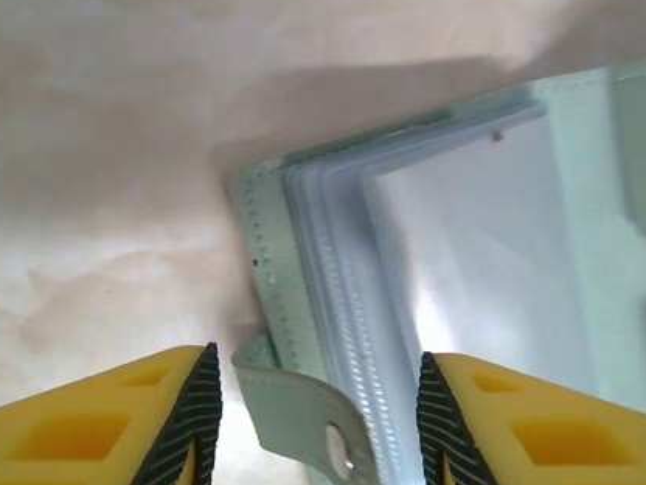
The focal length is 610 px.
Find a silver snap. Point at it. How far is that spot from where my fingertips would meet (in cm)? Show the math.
Where the fingertips would meet: at (321, 380), depth: about 9.4 cm
Silver snap: at (337, 451), depth: about 12.1 cm
Ahead = object depth - fingertip depth = 12.1 - 9.4 = 2.7 cm
Right of the fingertips: about 0.4 cm
Down from the fingertips: about 2.4 cm
Total distance = sqrt(ahead^2 + right^2 + down^2) = sqrt(2.7^2 + 0.4^2 + 2.4^2) = 3.6 cm
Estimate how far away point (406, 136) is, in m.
0.144
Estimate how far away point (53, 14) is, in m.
0.132
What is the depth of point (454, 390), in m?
0.076
